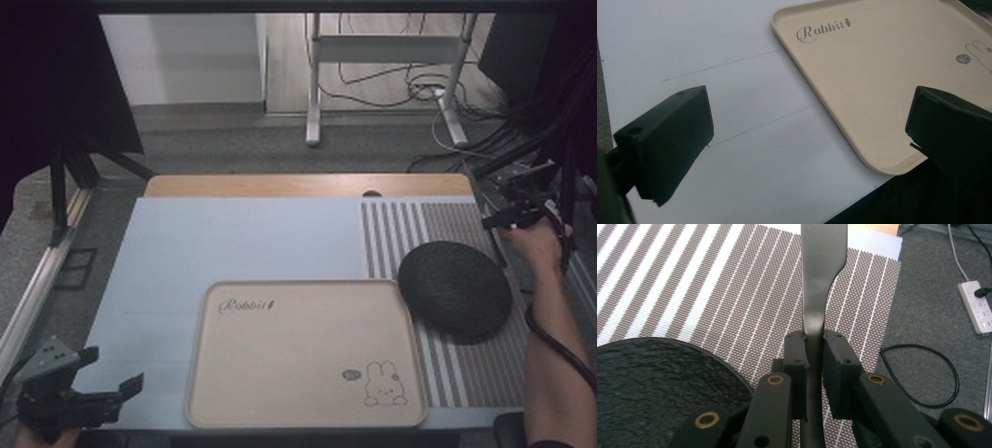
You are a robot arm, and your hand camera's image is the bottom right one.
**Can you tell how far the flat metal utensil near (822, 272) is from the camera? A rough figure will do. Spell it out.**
Ninety-five millimetres.

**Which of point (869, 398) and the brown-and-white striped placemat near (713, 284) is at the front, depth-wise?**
Point (869, 398).

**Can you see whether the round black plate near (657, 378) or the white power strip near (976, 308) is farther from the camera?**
The white power strip.

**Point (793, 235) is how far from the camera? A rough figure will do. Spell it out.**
One hundred ninety-three millimetres.

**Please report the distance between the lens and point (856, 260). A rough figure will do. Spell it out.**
One hundred eighty-three millimetres.

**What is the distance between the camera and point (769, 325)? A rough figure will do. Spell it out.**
One hundred seventy-two millimetres.

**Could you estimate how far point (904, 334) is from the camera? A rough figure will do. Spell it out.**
Eight hundred forty-five millimetres.

